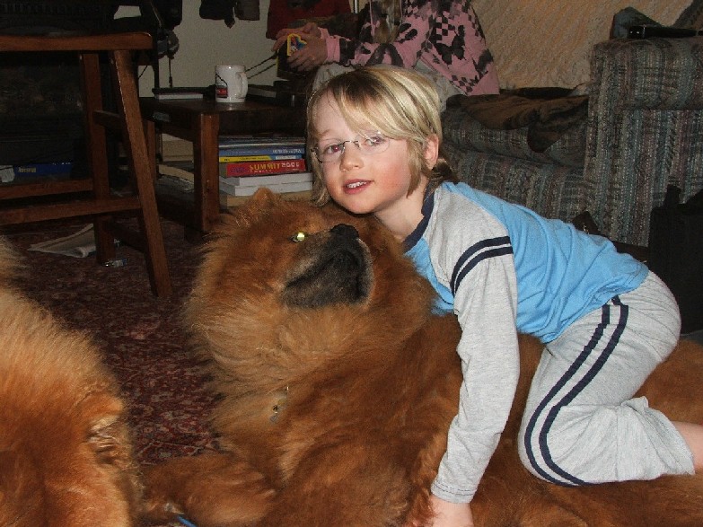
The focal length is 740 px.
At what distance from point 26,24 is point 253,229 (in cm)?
361

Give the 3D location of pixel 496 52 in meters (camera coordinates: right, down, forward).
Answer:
(0.83, -1.21, 4.23)

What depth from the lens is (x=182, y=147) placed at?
6062 millimetres

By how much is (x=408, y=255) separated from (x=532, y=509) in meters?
0.55

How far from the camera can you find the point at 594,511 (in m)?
1.34

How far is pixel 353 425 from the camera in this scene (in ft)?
4.34

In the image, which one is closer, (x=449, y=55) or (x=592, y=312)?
(x=592, y=312)

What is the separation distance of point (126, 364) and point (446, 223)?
1242 mm

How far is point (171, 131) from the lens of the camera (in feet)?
11.7

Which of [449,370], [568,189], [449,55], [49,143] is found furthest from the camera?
[49,143]

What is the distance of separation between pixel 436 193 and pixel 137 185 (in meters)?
1.54

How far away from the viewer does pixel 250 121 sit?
10.9 feet

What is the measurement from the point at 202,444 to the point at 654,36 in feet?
7.32

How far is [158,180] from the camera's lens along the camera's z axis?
153 inches

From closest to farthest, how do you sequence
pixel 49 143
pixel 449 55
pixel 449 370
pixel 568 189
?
1. pixel 449 370
2. pixel 568 189
3. pixel 449 55
4. pixel 49 143

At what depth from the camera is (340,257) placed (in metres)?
1.48

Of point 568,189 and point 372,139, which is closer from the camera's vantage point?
point 372,139

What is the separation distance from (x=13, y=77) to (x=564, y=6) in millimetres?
3385

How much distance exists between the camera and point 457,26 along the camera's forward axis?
353cm

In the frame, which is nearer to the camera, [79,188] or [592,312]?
[592,312]

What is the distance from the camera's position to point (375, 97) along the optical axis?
4.93 ft

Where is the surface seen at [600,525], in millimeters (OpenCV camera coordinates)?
(442, 466, 1312)

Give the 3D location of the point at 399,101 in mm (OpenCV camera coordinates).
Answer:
(99, -338, 1534)
